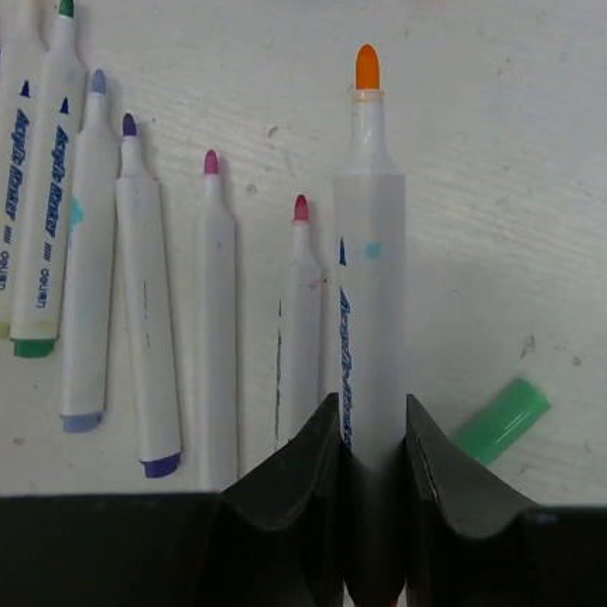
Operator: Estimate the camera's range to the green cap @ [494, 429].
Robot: It's roughly 0.164 m from the lens.
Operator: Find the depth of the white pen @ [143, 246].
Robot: Roughly 0.168 m.
